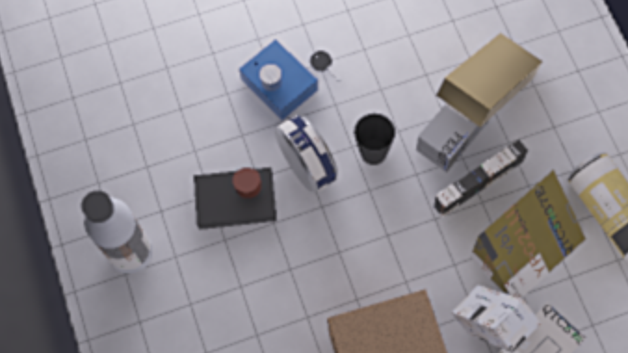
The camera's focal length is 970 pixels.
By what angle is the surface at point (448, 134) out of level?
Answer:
0°
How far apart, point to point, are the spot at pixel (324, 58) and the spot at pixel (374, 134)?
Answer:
122 mm
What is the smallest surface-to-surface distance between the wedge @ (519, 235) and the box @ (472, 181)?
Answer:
43 mm
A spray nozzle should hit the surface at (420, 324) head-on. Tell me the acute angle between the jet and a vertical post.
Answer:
0°
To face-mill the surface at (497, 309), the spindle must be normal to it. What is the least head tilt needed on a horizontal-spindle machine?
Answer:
35°
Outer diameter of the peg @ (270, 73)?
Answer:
24 mm
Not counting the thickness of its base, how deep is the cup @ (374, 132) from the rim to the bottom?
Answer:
55 mm
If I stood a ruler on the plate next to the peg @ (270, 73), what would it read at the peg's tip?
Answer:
20 mm
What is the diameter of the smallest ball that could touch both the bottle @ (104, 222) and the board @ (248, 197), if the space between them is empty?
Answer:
55 mm
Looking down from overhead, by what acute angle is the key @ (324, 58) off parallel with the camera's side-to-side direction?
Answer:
49°
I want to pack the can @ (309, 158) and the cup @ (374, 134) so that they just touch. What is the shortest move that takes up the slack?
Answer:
33 mm
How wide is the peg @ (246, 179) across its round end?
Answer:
30 mm
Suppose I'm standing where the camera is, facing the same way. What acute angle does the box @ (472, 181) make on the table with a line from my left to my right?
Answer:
34°
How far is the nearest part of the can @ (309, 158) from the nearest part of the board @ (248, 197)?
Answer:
20 mm
